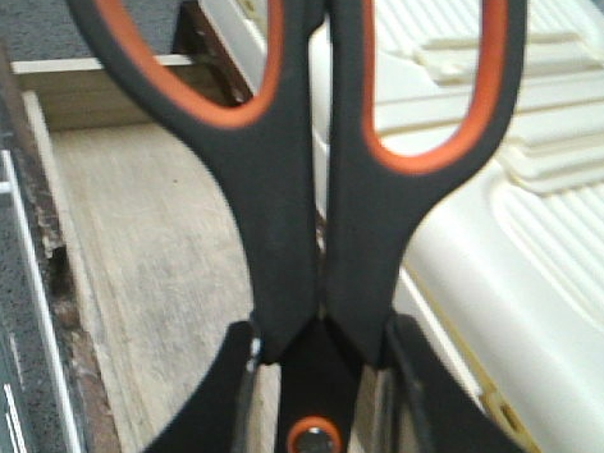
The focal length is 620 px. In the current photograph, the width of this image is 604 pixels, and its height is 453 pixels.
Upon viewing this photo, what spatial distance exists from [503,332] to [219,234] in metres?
0.198

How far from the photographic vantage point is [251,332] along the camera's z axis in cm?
10.9

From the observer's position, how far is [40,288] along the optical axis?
27.1 centimetres

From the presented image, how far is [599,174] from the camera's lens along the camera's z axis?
28.6 cm

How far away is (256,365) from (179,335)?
22.9 cm

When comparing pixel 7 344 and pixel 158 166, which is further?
pixel 7 344

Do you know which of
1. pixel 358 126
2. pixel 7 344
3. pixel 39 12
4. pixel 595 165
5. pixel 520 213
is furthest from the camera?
pixel 39 12

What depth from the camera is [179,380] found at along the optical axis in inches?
12.21

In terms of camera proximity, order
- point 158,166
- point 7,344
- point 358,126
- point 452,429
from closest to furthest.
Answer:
point 452,429 → point 358,126 → point 158,166 → point 7,344

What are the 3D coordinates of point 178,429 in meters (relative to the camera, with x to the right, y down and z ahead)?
(-0.015, 0.025, 0.080)

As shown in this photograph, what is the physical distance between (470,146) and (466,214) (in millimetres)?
135

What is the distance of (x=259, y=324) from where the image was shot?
112 millimetres

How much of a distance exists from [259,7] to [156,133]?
0.413 feet

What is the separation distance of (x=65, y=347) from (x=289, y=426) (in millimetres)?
160

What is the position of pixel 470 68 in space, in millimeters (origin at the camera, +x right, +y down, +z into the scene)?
(82, -77, 302)

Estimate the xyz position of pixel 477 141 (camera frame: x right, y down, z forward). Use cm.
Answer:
(3.0, -1.5, 10.7)

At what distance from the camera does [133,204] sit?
0.365m

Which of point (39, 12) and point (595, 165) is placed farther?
point (39, 12)

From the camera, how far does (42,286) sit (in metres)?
0.271

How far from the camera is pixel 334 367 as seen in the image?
116mm

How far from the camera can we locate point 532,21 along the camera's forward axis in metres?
0.358

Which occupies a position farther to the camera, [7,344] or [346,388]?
[7,344]

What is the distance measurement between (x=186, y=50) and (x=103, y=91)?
0.182 feet
